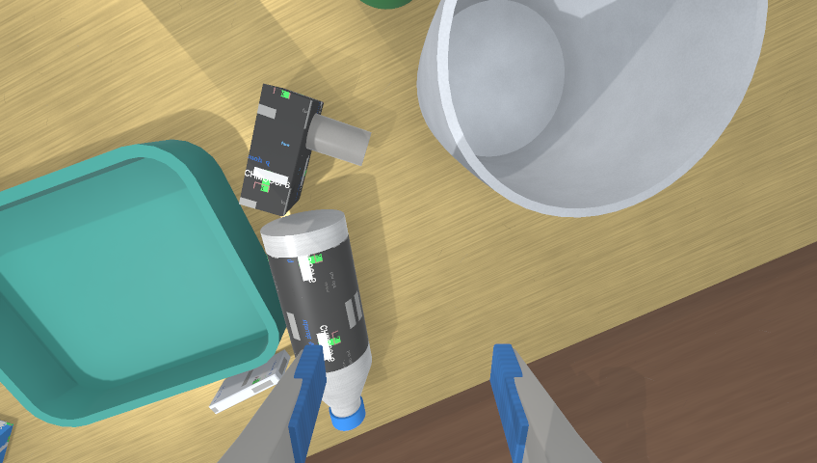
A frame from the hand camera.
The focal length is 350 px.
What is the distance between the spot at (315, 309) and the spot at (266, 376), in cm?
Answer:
Approximately 10 cm.
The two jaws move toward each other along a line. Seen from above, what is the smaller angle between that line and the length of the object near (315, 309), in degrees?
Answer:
Approximately 83°.
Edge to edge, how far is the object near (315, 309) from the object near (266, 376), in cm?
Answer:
Approximately 2 cm.
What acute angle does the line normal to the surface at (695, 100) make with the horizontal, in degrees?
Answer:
Approximately 1°.
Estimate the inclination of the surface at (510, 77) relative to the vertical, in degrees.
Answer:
Approximately 90°.
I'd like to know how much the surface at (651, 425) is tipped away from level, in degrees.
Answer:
Approximately 90°.
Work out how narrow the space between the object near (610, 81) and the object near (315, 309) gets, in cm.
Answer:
Approximately 8 cm.
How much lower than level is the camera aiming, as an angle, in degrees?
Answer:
Approximately 71°.
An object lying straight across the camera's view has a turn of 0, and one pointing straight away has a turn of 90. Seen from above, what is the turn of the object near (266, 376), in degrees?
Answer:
Approximately 28°.
